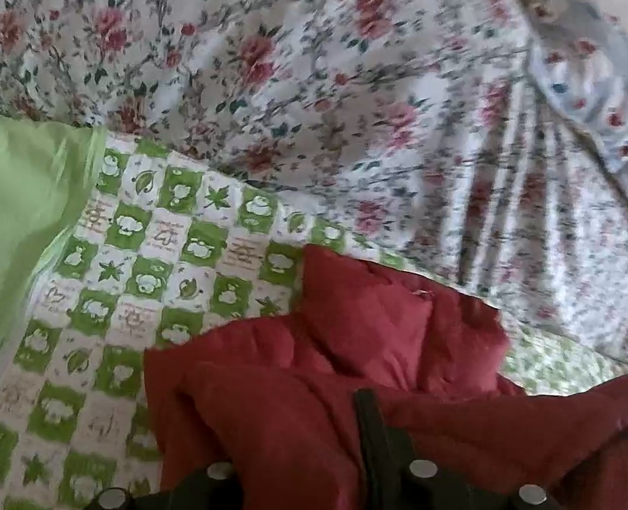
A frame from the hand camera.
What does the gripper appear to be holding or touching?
Dark red padded fabric.
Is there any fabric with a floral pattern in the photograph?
Yes, there is.
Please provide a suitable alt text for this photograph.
A dark red padded item lies among patterned fabrics, with dark gripper parts at the lower edge.
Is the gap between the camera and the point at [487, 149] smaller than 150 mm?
No.
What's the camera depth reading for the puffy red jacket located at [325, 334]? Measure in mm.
319 mm.
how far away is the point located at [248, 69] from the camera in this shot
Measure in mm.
289 mm.
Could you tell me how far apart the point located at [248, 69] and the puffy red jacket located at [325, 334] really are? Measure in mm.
248 mm.
